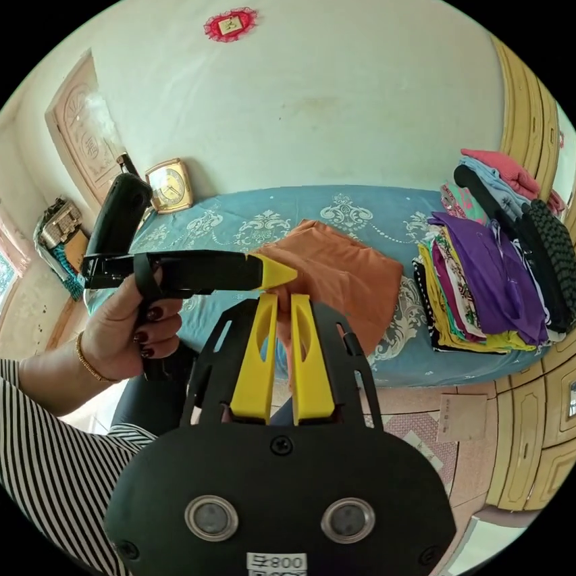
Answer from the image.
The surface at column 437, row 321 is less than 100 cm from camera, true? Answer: yes
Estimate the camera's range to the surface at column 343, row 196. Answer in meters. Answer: 1.102 m
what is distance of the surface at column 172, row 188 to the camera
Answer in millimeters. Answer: 1274 mm
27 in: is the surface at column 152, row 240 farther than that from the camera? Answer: yes
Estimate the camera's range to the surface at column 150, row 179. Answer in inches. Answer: 47.4 in
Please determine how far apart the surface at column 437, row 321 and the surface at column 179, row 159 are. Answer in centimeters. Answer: 178.5 cm
